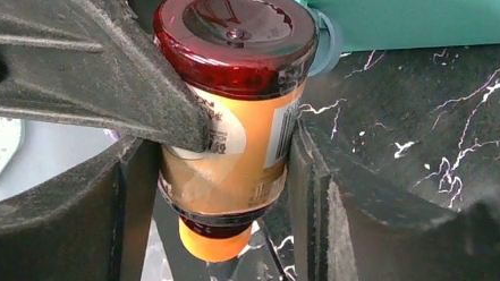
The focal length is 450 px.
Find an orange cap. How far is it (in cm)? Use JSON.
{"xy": [214, 250], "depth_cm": 16.0}
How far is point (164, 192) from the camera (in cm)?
14.1
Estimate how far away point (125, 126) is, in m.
0.12
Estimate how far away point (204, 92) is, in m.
0.11
